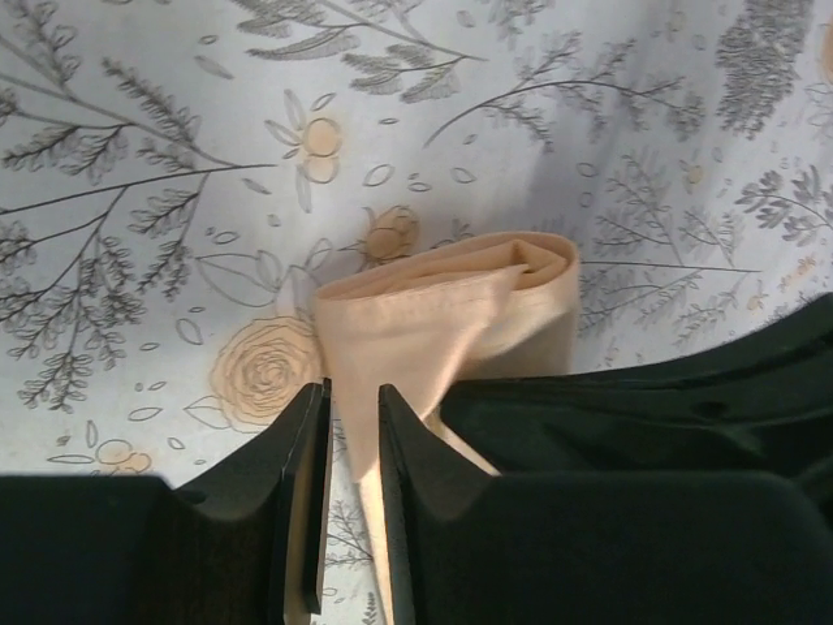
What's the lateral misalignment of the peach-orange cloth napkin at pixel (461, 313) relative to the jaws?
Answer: Right by 0.032 meters
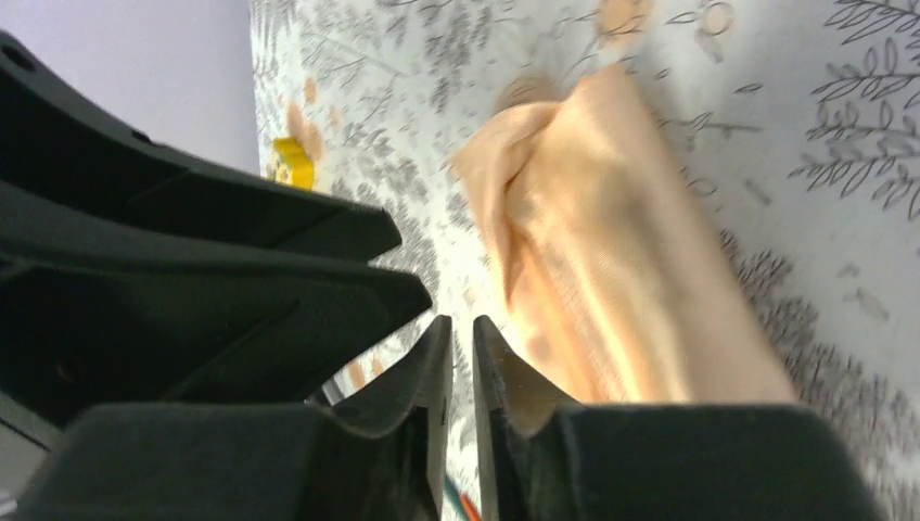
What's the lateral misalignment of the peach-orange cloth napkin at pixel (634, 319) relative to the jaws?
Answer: Right by 0.051 meters
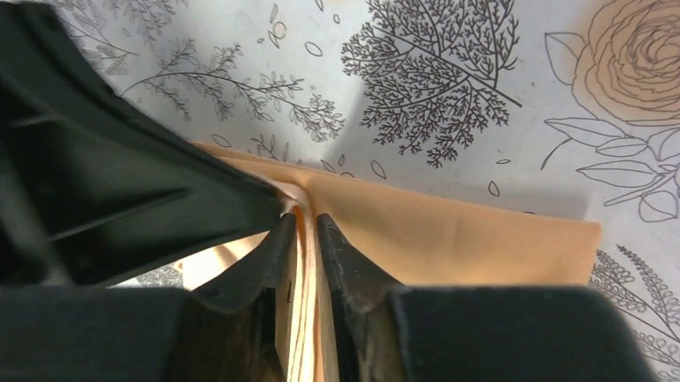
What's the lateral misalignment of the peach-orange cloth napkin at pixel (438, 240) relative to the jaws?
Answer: Right by 0.046 meters
